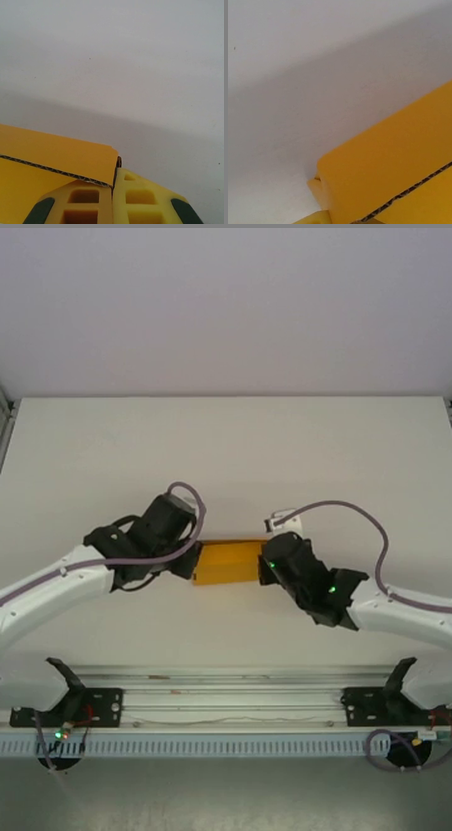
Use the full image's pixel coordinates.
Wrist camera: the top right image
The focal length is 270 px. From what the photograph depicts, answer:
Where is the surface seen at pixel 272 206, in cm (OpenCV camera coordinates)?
(-5.2, 7.3, 19.9)

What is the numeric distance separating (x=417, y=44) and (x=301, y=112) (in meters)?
0.118

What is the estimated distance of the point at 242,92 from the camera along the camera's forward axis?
0.213 meters

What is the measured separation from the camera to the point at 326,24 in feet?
0.761

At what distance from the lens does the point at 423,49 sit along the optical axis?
0.780 feet

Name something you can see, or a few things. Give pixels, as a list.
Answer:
- card (435,146)

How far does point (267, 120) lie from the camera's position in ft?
0.691

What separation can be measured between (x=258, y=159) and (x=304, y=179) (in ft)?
0.128

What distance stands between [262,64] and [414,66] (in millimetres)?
129

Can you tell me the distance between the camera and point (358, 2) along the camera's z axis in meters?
0.239

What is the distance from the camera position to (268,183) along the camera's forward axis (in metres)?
0.201

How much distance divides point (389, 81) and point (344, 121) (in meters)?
0.052

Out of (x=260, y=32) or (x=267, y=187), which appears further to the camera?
(x=260, y=32)

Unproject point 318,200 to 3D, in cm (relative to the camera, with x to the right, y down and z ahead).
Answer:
(-1.7, 6.8, 20.0)

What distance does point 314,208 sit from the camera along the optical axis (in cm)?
20.1

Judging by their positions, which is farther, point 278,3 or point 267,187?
point 278,3

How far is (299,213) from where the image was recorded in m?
0.200
